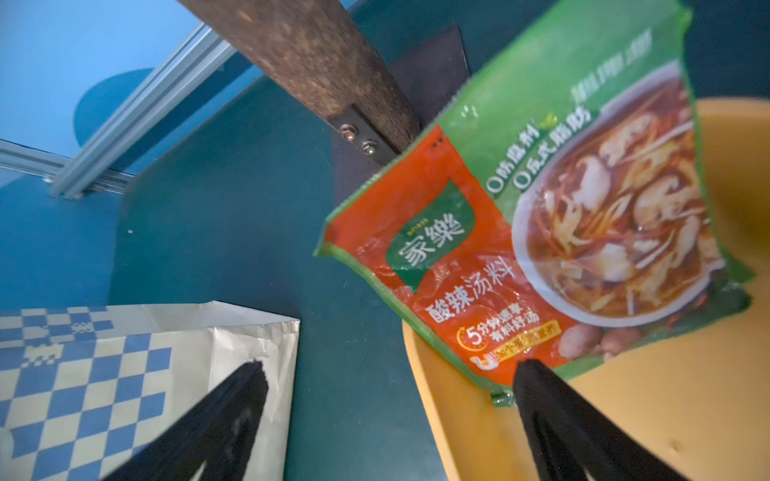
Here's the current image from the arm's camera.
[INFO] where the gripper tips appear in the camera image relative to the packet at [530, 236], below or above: below
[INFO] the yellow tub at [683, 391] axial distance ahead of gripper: 20 mm
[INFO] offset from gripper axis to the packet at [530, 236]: 57 mm right, 37 mm up
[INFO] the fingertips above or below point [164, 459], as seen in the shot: above
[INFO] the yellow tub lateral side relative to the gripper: right
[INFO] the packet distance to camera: 106 mm
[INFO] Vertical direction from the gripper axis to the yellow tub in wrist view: down
